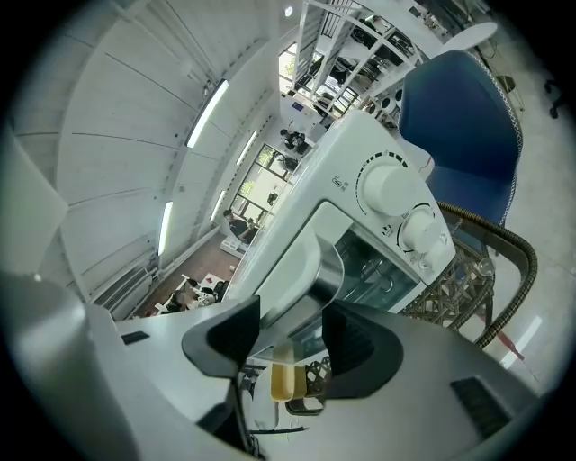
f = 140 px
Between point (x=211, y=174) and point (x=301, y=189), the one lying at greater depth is point (x=211, y=174).
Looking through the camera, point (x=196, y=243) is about 4.02 meters away.
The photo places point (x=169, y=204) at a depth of 1.91 meters.
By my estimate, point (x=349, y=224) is 0.11 meters from the camera.
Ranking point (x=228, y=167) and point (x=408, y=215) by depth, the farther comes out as point (x=228, y=167).
